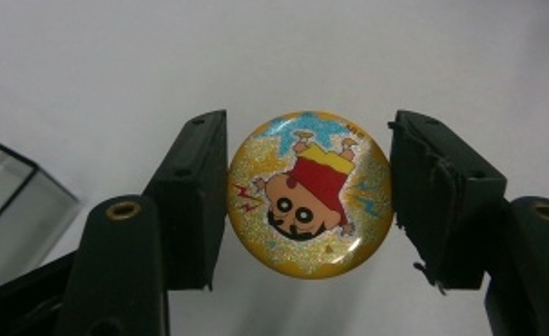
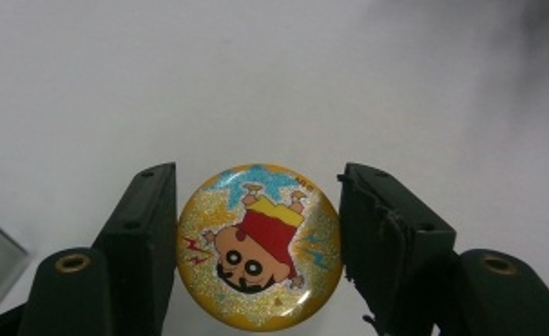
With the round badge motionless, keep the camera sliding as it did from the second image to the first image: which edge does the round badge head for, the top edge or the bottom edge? the top edge
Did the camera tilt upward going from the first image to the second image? yes
